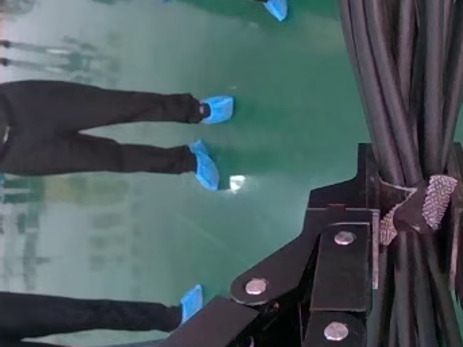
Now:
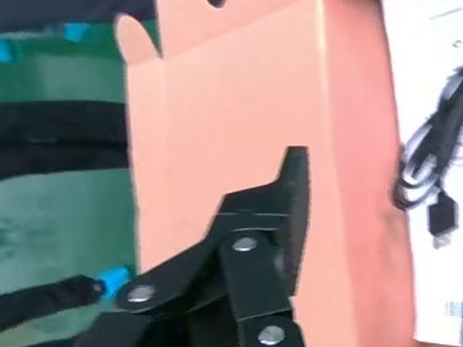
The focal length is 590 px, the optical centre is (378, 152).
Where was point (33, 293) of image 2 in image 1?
[147, 98]
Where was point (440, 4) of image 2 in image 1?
out of view
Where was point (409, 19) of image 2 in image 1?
out of view
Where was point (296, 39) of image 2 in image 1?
out of view
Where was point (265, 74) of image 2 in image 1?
out of view
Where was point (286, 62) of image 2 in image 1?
out of view
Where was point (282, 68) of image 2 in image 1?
out of view
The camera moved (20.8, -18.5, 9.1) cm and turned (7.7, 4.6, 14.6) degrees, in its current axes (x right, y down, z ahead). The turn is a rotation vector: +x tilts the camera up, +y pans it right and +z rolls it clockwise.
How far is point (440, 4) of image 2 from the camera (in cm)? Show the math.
In image 1: out of view, so can't triangulate
Depth ≈ 32.8 cm
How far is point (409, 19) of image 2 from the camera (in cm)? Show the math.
In image 1: out of view, so can't triangulate
Depth ≈ 34.4 cm
